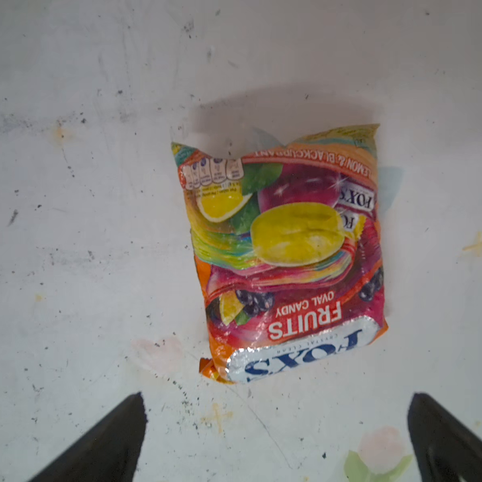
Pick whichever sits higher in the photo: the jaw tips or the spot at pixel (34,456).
the jaw tips
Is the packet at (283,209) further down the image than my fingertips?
no
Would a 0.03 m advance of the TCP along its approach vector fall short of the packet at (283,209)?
yes
